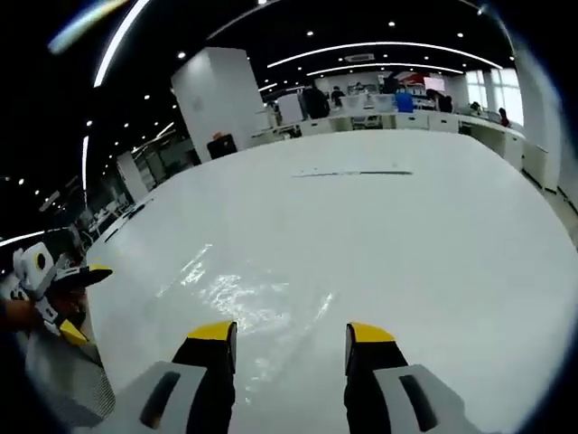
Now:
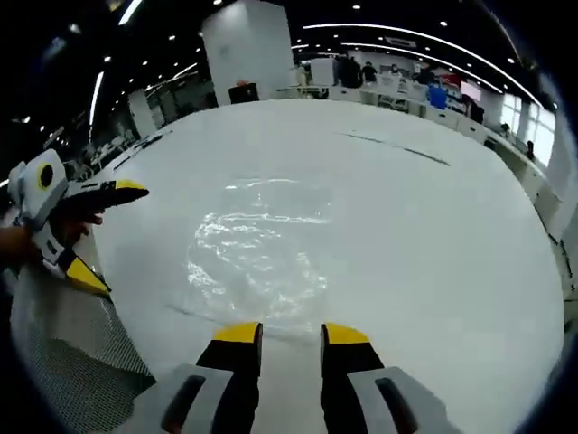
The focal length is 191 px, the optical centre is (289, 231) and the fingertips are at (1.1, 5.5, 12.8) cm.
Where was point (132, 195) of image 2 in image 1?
[102, 275]
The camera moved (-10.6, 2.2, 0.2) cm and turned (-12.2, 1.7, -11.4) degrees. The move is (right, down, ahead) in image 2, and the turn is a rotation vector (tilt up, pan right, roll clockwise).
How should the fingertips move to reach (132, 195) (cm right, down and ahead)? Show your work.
Same point in image 1: (102, 275)
Lens distortion: too large to triangulate
Depth by eye: about 19.1 cm
Right of the camera: about -21.3 cm
Down from the camera: about -4.9 cm
Offset = (right, down, depth) - fingertips = (-21.3, -4.9, 19.1) - (1.1, 5.5, 12.8) = (-22.4, -10.4, 6.3) cm
Would the fingertips close on that exact spot? no
